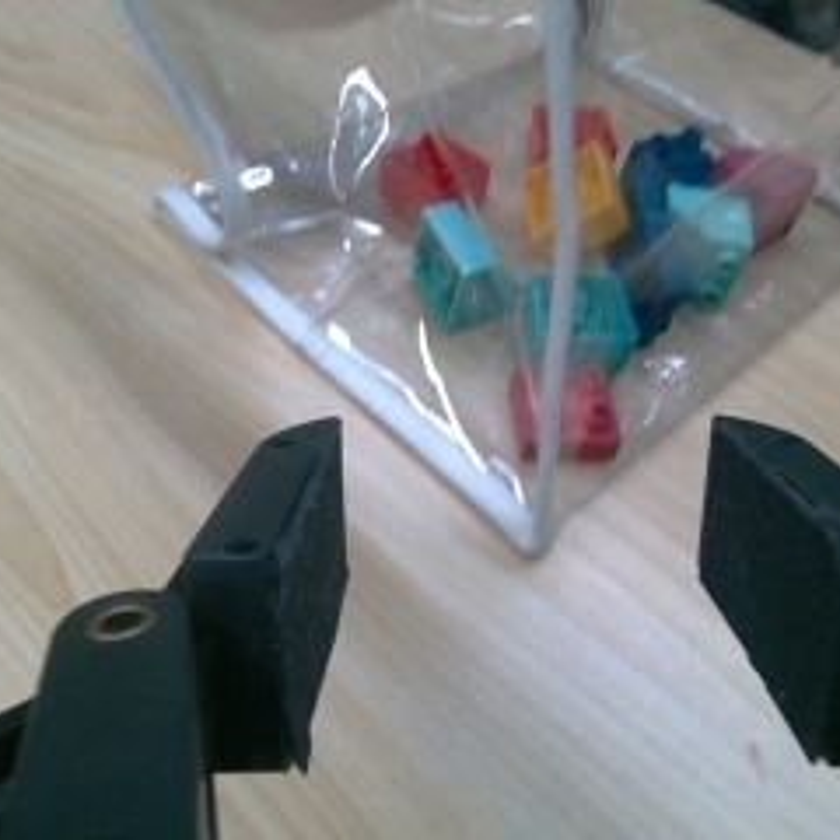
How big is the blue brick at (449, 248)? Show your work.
Physical size ~ 4.3 cm
Endpoints: (435, 204), (475, 324)
Size in the image = sqrt((475 - 435)**2 + (324 - 204)**2) = 126 px
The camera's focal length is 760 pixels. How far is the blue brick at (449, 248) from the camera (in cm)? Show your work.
Distance from the camera = focal length * physical size / size in the image = 760 * 4.3 / 126 = 25.9 cm
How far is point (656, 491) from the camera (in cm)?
24.6
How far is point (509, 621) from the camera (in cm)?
21.4
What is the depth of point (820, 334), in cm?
29.9
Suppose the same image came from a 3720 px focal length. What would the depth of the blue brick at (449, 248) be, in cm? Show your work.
Distance from the camera = focal length * physical size / size in the image = 3720 * 4.3 / 126 = 127.0 cm
